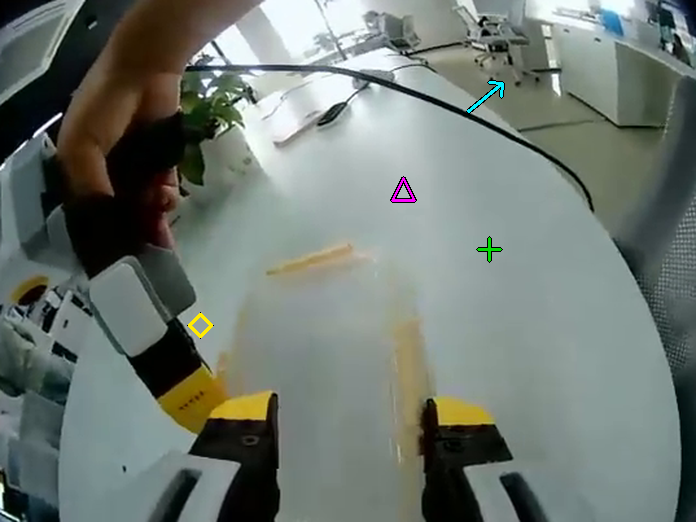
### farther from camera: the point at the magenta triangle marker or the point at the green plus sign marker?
the point at the magenta triangle marker

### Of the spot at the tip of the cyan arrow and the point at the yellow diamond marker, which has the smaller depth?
the point at the yellow diamond marker

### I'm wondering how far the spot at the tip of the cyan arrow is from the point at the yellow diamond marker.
around 318.0cm

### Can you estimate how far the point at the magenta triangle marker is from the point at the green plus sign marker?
around 12.9cm

